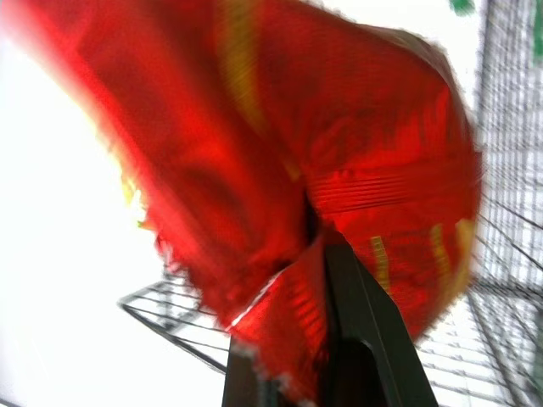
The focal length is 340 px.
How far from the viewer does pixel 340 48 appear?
0.309 feet

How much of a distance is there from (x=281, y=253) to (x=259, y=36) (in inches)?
2.04

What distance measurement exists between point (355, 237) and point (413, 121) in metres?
0.04

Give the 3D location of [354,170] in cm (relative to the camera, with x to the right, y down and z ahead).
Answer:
(2.5, -1.0, 10.4)

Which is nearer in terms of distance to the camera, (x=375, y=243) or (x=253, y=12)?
(x=253, y=12)

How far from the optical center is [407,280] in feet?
0.40

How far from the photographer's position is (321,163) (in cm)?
9.9

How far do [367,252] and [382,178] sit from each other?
0.03 meters

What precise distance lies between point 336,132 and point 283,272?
2.15 inches

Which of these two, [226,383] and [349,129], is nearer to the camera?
[226,383]

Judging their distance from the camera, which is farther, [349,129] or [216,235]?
[349,129]

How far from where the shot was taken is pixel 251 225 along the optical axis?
0.07 m

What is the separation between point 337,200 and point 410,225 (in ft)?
0.11

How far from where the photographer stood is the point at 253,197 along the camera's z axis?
0.219 ft

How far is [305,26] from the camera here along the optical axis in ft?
0.28

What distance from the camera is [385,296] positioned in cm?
7.3

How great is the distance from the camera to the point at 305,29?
0.283 ft

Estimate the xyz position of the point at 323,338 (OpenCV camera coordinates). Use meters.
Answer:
(0.010, 0.025, 0.063)

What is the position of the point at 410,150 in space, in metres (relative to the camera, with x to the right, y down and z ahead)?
(0.047, -0.018, 0.113)

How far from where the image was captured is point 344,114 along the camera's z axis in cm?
10.1
